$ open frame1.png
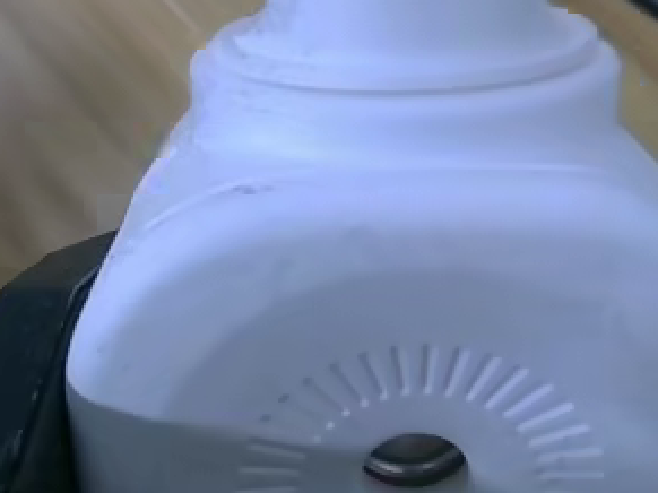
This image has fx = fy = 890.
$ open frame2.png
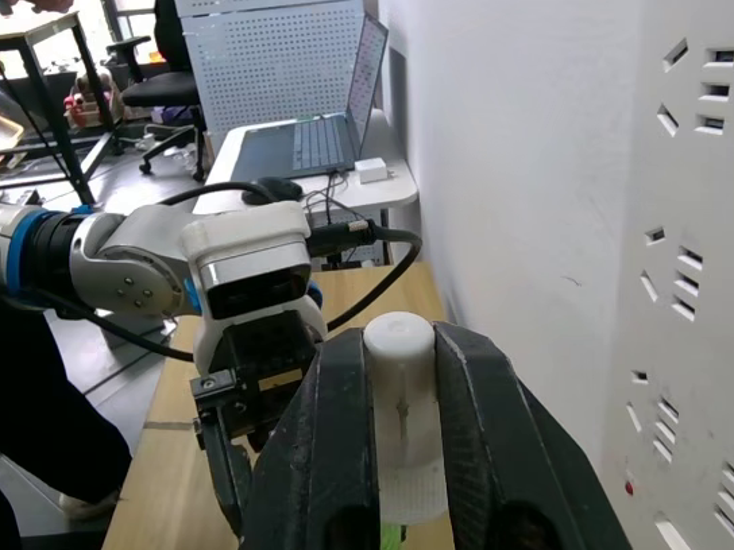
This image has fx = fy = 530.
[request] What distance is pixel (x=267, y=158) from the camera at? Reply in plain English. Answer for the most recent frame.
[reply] The distance from the camera to pixel (x=267, y=158) comes out to 1.037 m.
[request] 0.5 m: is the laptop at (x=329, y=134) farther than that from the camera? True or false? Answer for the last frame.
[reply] True.
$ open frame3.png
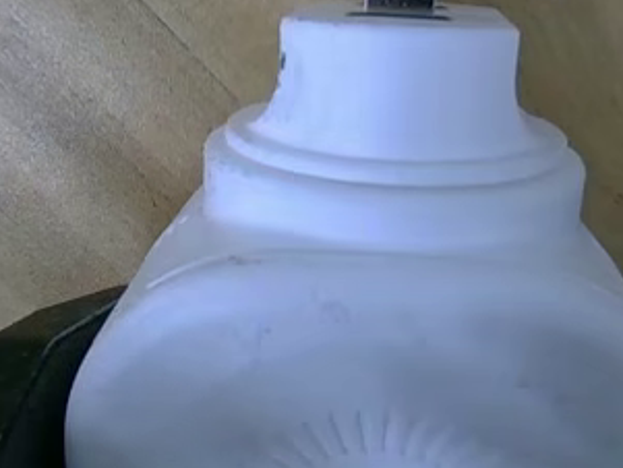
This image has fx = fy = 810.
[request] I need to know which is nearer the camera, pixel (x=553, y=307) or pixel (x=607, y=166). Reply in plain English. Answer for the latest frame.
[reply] When pixel (x=553, y=307) and pixel (x=607, y=166) are compared by distance to the camera, the closer is pixel (x=553, y=307).
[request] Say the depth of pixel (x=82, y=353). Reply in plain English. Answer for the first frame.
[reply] Pixel (x=82, y=353) appears at a camera distance of 0.068 m.
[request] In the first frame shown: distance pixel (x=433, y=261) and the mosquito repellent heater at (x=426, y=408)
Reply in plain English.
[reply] The real-world distance between pixel (x=433, y=261) and the mosquito repellent heater at (x=426, y=408) is approximately 0.013 m.
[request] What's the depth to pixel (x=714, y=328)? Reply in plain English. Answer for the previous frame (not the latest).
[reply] Pixel (x=714, y=328) is at a depth of 0.119 m.
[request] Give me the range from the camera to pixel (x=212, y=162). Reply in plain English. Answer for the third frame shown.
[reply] The distance from the camera to pixel (x=212, y=162) comes out to 0.077 m.
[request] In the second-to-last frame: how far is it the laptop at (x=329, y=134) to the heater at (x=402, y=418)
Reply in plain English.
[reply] Taking depth into account, the laptop at (x=329, y=134) and the heater at (x=402, y=418) are 1.061 m apart.
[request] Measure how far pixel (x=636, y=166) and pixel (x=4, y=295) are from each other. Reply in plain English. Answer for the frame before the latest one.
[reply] Taking depth into account, pixel (x=636, y=166) and pixel (x=4, y=295) are 0.333 m apart.
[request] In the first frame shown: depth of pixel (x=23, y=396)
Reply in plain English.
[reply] Pixel (x=23, y=396) lies at roughly 0.067 m from the camera.
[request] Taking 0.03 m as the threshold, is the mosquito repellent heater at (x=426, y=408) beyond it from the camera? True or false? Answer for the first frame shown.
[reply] True.
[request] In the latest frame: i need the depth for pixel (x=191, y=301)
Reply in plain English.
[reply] Pixel (x=191, y=301) lies at roughly 0.067 m from the camera.
